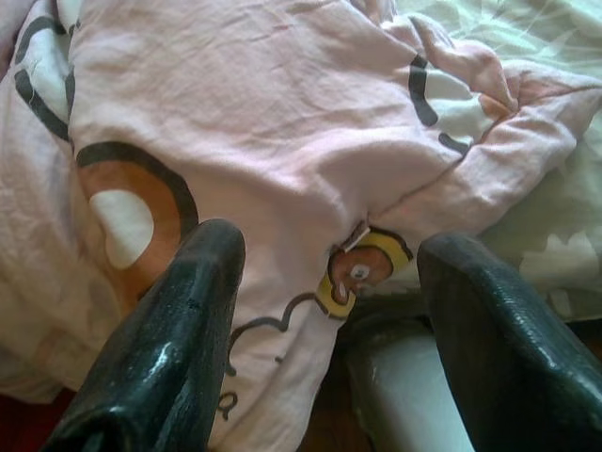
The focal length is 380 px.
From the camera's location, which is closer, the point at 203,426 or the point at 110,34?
the point at 203,426

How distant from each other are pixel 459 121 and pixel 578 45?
130mm

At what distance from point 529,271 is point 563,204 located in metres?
0.048

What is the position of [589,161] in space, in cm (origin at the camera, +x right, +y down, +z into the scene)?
(18.6, -4.1, 24.2)

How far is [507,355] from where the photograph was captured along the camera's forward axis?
61 millimetres

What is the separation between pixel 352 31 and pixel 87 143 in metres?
0.158

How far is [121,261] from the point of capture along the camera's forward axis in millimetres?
193

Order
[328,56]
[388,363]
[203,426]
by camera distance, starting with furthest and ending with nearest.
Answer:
[388,363] → [328,56] → [203,426]

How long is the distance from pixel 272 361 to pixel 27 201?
0.175m

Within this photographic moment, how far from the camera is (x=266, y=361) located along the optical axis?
199 mm

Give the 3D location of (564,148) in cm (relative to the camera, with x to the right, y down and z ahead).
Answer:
(15.6, -4.5, 22.3)

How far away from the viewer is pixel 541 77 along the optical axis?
231mm

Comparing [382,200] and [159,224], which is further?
[382,200]

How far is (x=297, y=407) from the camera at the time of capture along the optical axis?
0.211 metres

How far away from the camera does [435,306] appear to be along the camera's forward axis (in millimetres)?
93

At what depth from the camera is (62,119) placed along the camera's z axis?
0.237 metres

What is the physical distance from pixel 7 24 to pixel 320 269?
27.2 centimetres

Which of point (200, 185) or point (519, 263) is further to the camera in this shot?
point (519, 263)

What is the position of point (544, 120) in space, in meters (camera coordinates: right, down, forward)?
(0.145, -0.063, 0.225)

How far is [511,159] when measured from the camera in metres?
0.222

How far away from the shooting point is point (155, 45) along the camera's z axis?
8.00 inches

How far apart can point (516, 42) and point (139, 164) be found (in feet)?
0.900

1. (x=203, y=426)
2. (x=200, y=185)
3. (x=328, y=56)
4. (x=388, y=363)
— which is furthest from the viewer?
(x=388, y=363)
